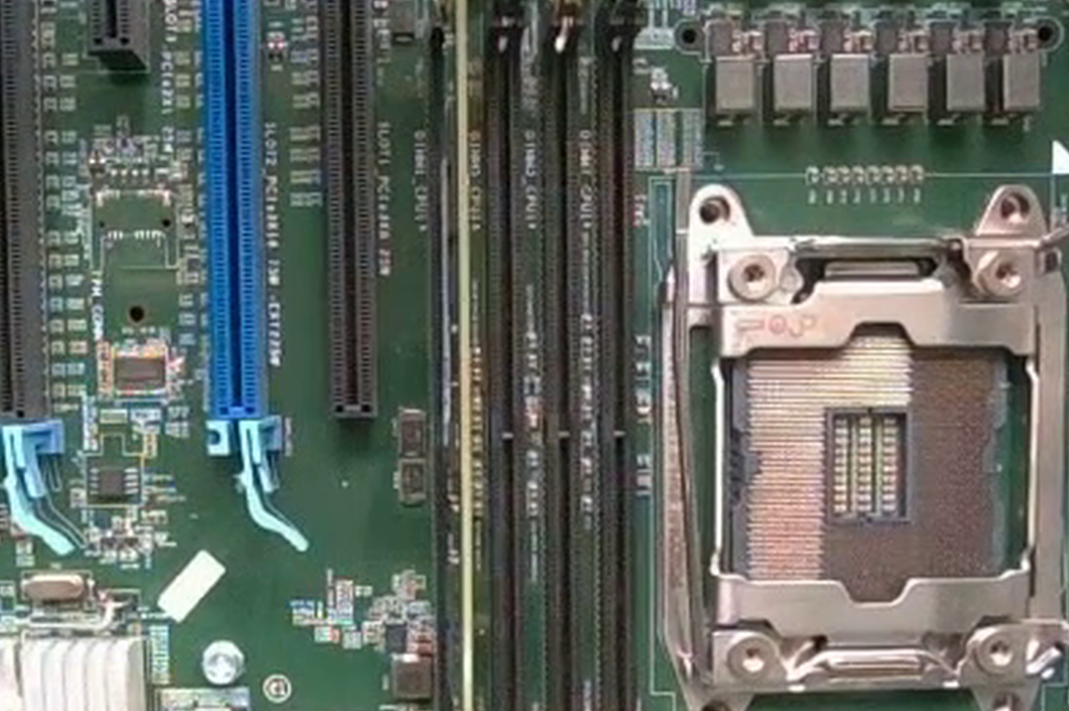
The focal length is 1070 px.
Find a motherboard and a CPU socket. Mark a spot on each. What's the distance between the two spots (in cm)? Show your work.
Motherboard: at (435, 297), depth ≈ 19.7 cm
CPU socket: at (864, 389), depth ≈ 19.7 cm
Offset in the image plane ≈ 8.1 cm
Depth offset = 19.7 − 19.7 = 0.0 cm
Distance = √(offset in the image plane² + depth offset²) = √(8.1² + 0.0²) = 8.1 cm
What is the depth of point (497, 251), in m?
0.196
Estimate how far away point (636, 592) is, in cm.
20.1
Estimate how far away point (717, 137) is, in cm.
19.7
